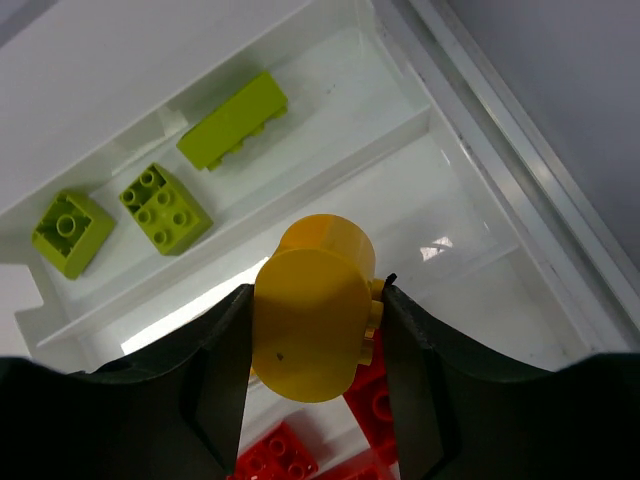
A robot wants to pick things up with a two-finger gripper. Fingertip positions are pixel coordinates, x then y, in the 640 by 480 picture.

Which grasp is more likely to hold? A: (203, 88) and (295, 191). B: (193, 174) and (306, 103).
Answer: B

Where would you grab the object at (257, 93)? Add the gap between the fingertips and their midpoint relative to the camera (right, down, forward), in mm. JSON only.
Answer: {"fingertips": [[200, 179], [288, 82]], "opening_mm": 77, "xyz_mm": [-43, -63, 233]}

